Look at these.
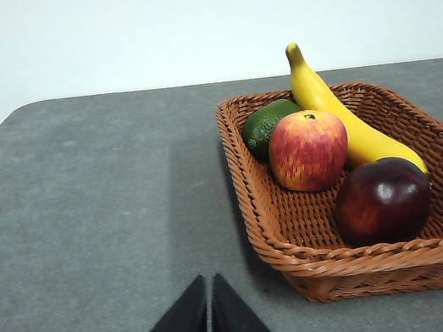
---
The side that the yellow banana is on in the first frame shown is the right.
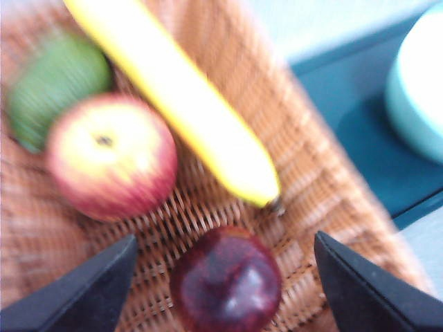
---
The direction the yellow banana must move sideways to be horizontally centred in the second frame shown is right.
